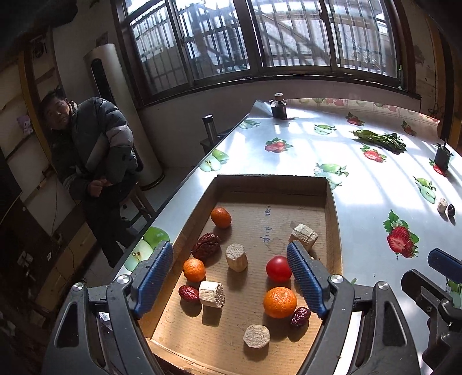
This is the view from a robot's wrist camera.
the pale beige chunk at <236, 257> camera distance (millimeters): 197
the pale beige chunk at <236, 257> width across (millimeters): 24
